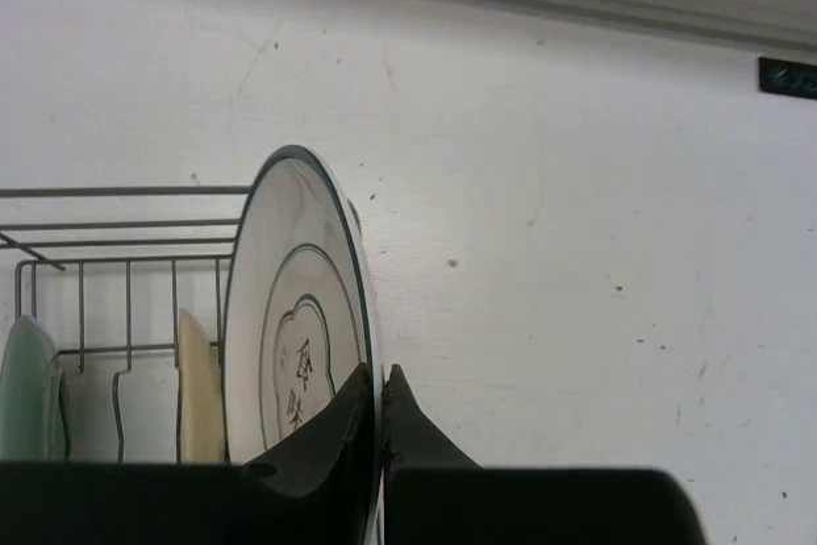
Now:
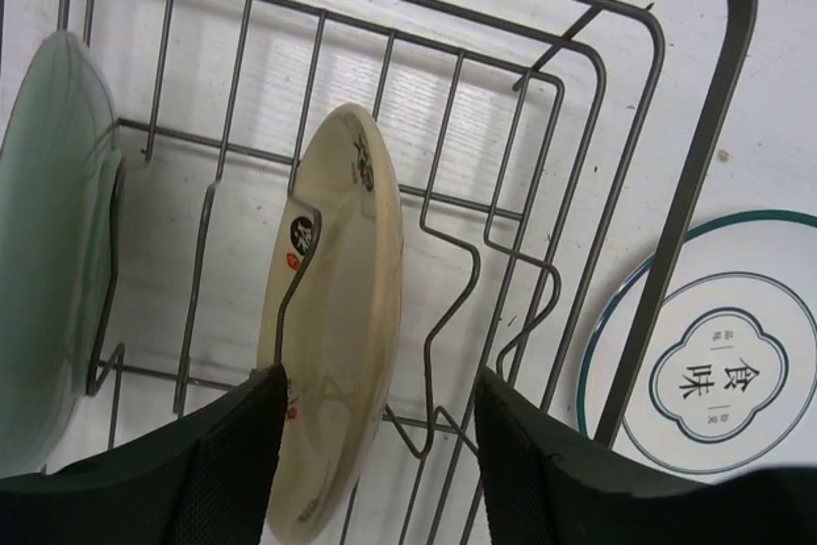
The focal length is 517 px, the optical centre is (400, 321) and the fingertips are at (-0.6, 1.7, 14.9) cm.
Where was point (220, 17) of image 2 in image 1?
[114, 275]
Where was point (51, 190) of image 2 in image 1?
[25, 396]
